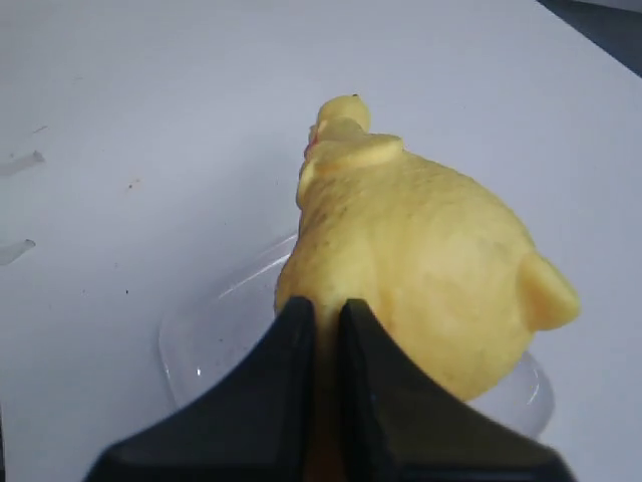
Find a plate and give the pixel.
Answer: (x=202, y=342)
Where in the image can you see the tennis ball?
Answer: I can't see the tennis ball here.
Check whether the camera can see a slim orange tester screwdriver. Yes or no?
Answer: No.
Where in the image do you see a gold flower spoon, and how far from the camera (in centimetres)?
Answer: I can't spot any gold flower spoon.
